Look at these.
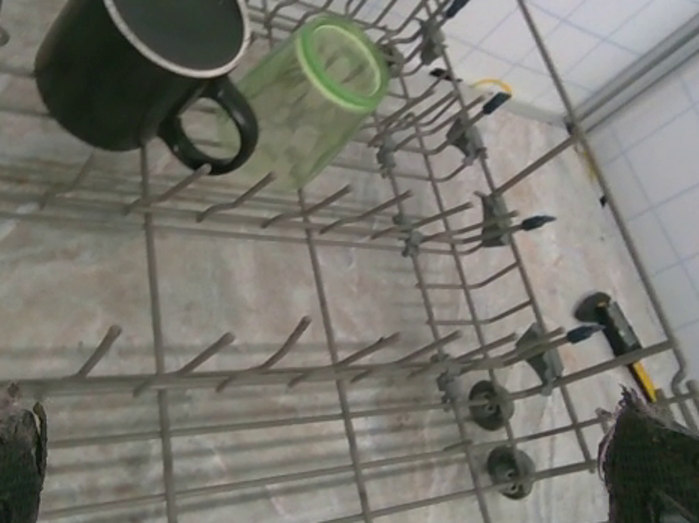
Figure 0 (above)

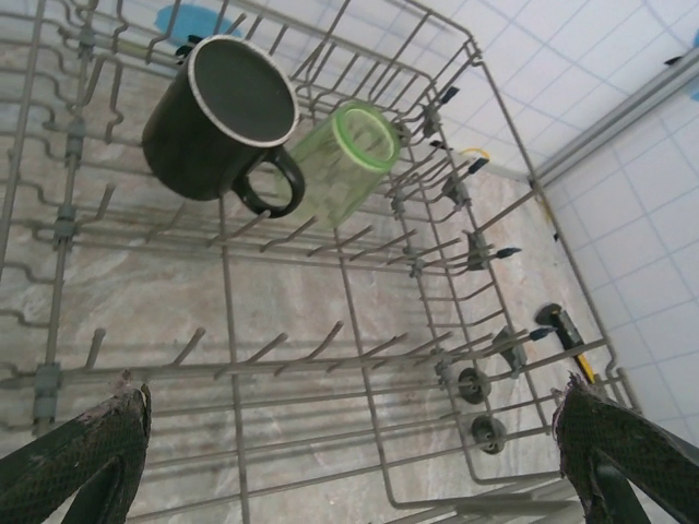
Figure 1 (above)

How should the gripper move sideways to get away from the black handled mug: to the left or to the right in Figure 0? right
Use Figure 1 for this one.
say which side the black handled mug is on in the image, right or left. left
